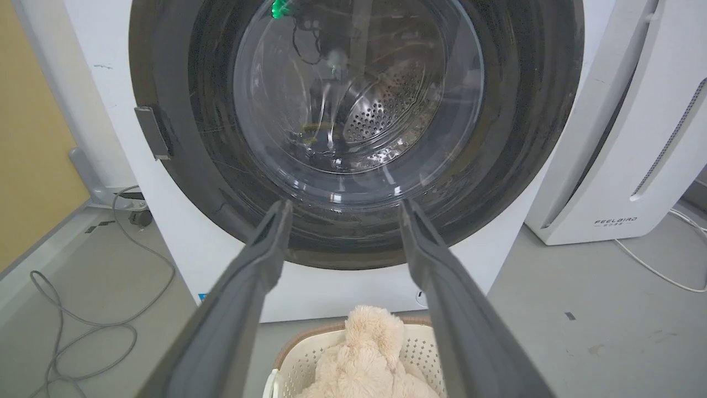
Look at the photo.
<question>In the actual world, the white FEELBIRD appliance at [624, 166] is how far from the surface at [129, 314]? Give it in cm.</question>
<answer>Roughly 124.5 cm in a straight line.</answer>
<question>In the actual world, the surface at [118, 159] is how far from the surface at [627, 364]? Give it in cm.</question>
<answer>Roughly 149.2 cm in a straight line.</answer>
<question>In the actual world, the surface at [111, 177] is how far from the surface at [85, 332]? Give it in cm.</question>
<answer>Roughly 55.6 cm in a straight line.</answer>
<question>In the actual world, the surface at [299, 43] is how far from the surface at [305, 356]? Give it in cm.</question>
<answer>Roughly 45.4 cm in a straight line.</answer>
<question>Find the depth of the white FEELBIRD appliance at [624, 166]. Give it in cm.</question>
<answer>About 61.6 cm.</answer>
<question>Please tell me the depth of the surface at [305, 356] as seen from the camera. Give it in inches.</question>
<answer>Around 16.8 in.</answer>
